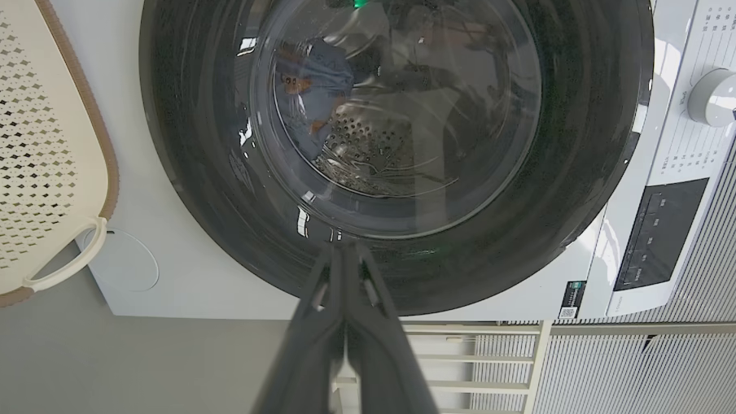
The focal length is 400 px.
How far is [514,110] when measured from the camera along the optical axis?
15.55 inches

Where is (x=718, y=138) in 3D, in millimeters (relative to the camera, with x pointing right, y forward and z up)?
(338, 379, 66)

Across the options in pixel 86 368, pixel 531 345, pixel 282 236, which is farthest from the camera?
pixel 531 345

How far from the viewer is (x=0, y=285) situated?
316mm

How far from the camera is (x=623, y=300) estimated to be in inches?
19.06

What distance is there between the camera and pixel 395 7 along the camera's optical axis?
376mm

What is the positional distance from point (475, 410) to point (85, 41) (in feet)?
6.340

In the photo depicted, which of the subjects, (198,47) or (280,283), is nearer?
(198,47)

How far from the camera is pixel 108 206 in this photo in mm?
422

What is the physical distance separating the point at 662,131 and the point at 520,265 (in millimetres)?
184

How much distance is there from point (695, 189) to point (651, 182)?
0.177ft

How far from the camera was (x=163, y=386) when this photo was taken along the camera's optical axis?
28.99 inches

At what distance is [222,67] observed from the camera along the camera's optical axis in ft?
1.160

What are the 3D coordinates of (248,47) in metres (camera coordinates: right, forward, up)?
(-0.113, 0.363, 0.151)

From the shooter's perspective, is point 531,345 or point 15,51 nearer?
point 15,51

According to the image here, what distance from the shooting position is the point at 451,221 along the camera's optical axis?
445 mm

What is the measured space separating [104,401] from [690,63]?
831mm

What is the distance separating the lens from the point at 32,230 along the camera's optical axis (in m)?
0.383

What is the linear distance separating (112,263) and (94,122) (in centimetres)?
20.5

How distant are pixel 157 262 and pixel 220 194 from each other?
0.180 metres

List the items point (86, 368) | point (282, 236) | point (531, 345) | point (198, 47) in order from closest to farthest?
point (198, 47) → point (282, 236) → point (86, 368) → point (531, 345)

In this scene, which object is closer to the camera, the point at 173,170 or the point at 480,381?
the point at 173,170

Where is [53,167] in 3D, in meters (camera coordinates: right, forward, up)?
(-0.349, 0.419, 0.043)
